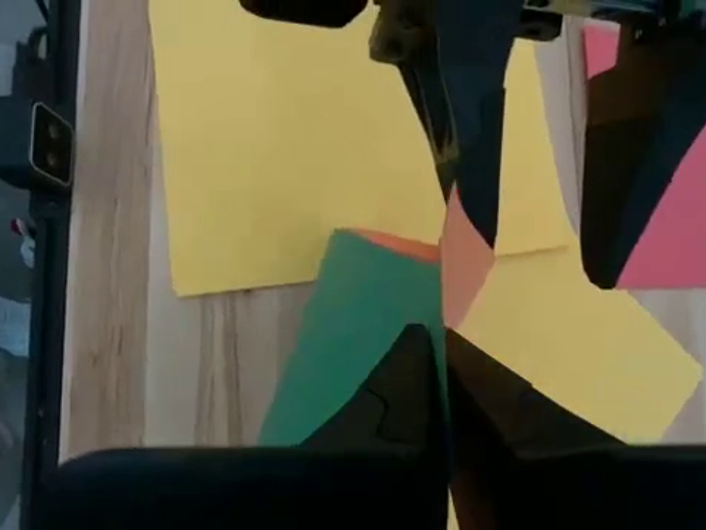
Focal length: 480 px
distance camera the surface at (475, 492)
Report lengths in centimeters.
about 7.0 centimeters
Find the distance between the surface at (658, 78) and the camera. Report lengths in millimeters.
about 135 millimeters
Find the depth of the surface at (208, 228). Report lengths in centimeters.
about 33.2 centimeters
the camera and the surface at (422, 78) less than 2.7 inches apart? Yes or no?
no
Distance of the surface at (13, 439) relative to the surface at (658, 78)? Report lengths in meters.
about 0.684 meters
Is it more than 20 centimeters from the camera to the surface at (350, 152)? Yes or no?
yes
